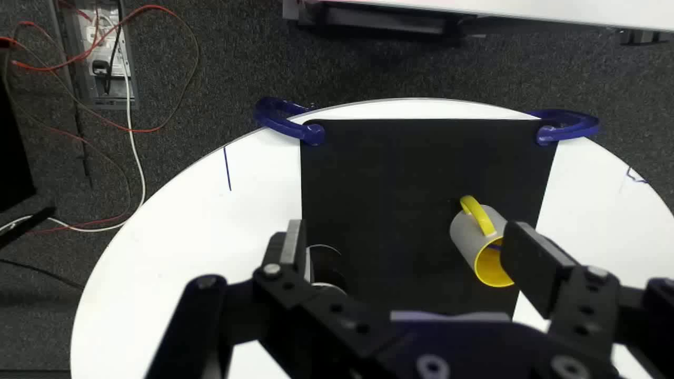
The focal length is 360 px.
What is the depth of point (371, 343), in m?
0.08
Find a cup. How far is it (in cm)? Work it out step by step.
Location: (478, 222)
Endpoints: (474, 198), (484, 283)
Apparent span = sqrt((484 - 474)^2 + (283 - 198)^2) = 86 px
Real span ≈ 11.6 cm
Distance from the camera = focal length * real span / apparent span = 360 * 11.6 / 86 = 48.6 cm
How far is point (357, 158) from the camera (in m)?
0.52
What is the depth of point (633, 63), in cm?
120.0
